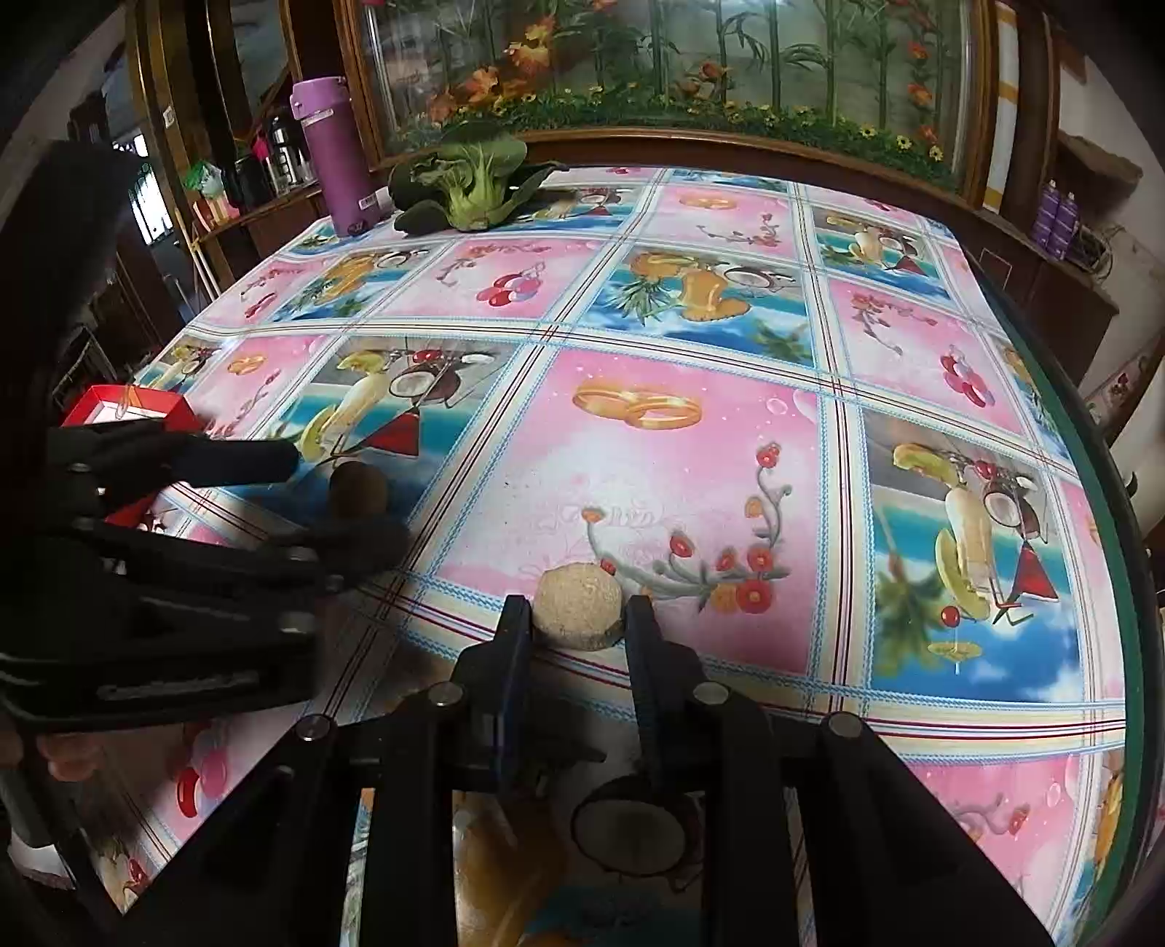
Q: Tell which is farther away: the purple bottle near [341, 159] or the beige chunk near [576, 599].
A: the purple bottle
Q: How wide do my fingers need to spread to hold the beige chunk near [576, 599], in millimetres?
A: ~24 mm
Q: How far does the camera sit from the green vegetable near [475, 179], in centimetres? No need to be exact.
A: ~30 cm
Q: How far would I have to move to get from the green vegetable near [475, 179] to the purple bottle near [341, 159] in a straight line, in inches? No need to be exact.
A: ~8 in
